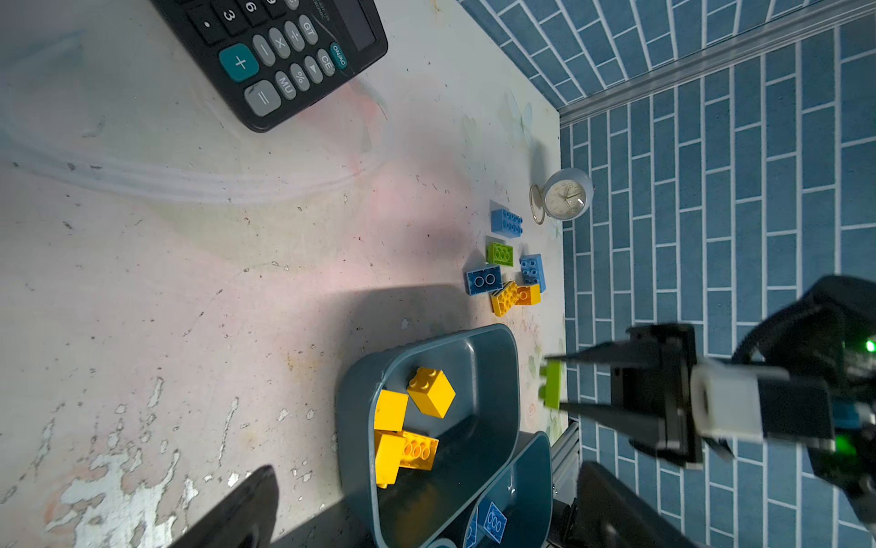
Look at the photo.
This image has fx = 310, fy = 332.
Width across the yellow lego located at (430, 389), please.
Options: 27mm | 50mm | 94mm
50mm
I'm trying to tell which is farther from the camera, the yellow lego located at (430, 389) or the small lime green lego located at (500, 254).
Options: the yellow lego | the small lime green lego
the small lime green lego
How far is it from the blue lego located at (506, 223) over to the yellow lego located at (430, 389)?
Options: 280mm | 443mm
280mm
